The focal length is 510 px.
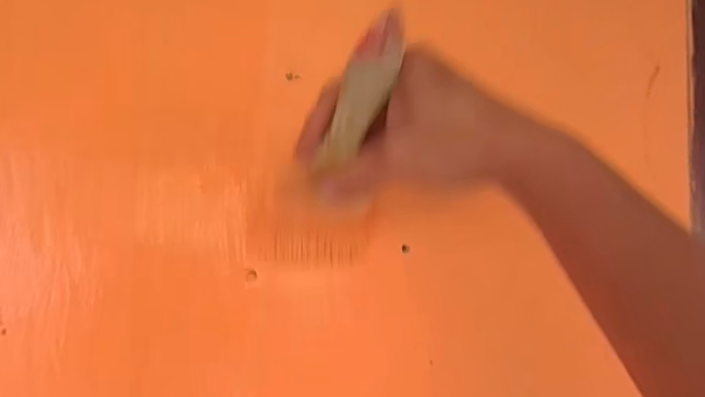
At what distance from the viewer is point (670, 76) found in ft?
1.625

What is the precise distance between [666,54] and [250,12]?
15.40 inches

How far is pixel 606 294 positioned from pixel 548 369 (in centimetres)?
17.7

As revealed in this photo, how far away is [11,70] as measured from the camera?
309 mm

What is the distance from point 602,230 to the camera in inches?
9.68

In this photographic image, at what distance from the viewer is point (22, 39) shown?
0.313 metres

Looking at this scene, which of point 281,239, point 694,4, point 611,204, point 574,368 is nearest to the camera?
point 611,204

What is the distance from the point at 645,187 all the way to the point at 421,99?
332 millimetres

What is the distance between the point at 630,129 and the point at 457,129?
0.318 m

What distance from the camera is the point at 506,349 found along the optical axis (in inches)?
16.20

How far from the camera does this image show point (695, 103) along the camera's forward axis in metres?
0.503

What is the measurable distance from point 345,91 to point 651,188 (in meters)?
0.359

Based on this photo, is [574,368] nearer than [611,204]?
No

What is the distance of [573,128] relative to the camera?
0.535 metres

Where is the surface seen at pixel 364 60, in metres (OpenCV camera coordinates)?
(0.006, -0.065, 0.244)

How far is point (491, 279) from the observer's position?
40.7 centimetres

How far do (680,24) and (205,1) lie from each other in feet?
1.456

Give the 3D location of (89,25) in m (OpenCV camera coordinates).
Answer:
(-0.173, -0.114, 0.329)

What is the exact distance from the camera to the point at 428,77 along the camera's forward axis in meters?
0.263

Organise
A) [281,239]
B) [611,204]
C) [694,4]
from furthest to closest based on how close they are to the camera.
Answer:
[694,4] → [281,239] → [611,204]

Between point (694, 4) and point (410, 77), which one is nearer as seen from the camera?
point (410, 77)

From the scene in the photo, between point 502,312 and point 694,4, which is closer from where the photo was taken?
point 502,312

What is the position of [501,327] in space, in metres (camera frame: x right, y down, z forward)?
(0.117, 0.102, 0.411)
